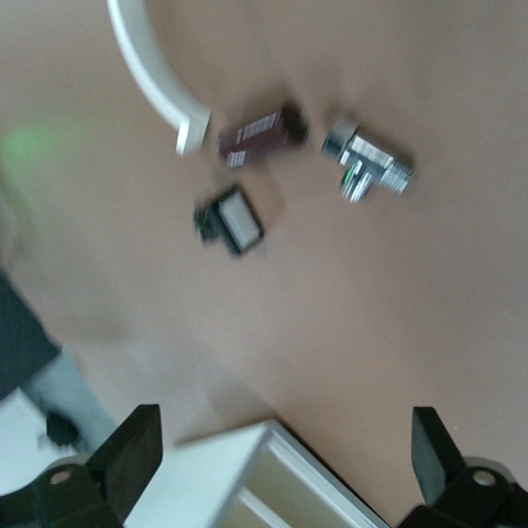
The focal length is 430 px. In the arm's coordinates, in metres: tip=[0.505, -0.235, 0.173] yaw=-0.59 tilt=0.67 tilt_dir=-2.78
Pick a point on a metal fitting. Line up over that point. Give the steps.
Metal fitting: pixel (365, 165)
Where the gripper would land: (404, 220)
Offset right in the picture: about -0.024 m
Offset up in the picture: about 0.044 m
Picture right, in the arm's axes = (cos(yaw), sin(yaw)) = (cos(-0.59), sin(-0.59)) = (0.831, -0.556)
Picture up, in the arm's axes = (-sin(yaw), cos(yaw)) = (0.556, 0.831)
Move = offset right * picture right + offset up * picture up = -0.024 * (0.831, -0.556) + 0.044 * (0.556, 0.831) = (0.005, 0.050) m
Target = tip + move = (0.505, -0.235) + (0.005, 0.050) = (0.510, -0.185) m
Distance to move = sqrt(0.005^2 + 0.050^2) = 0.050 m
Lined up before moving (within 0.02 m)? 0.050 >= 0.02, so no
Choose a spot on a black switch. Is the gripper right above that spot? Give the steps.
Black switch: pixel (229, 219)
Where the gripper would land: (404, 220)
Offset right in the picture: about -0.132 m
Offset up in the picture: about -0.016 m
Picture right, in the arm's axes = (cos(yaw), sin(yaw)) = (cos(-0.59), sin(-0.59)) = (0.831, -0.556)
Picture up, in the arm's axes = (-sin(yaw), cos(yaw)) = (0.556, 0.831)
Move = offset right * picture right + offset up * picture up = -0.132 * (0.831, -0.556) + (-0.016) * (0.556, 0.831) = (-0.119, 0.060) m
Target = tip + move = (0.505, -0.235) + (-0.119, 0.060) = (0.386, -0.175) m
Distance to move = sqrt((-0.119)^2 + 0.060^2) = 0.133 m
Lined up (within 0.02 m)? 0.133 >= 0.02, so no
